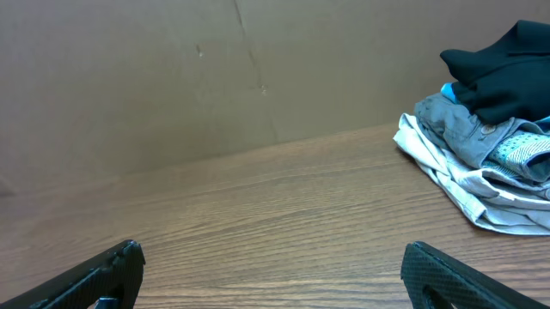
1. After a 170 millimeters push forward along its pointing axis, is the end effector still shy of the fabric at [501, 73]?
yep
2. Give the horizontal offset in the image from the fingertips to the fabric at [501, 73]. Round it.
right by 29 centimeters
